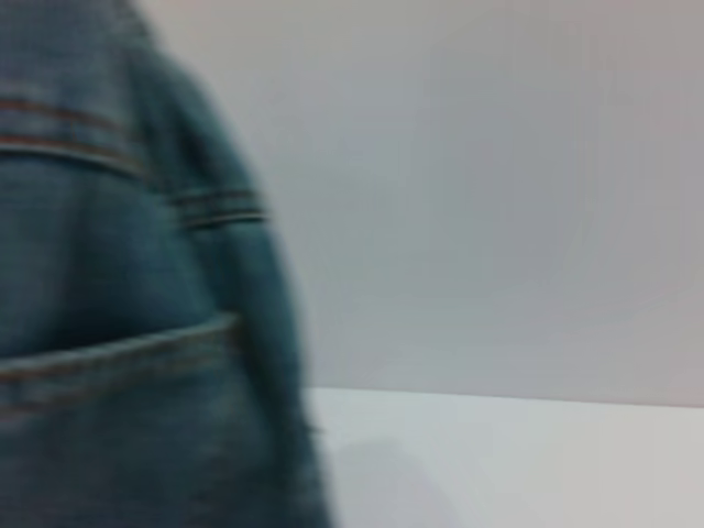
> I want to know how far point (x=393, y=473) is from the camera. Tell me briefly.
About 32.7 cm.
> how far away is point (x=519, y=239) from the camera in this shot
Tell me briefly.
Somewhere near 34.4 cm.
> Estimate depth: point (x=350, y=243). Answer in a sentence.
Its depth is about 38.5 cm.
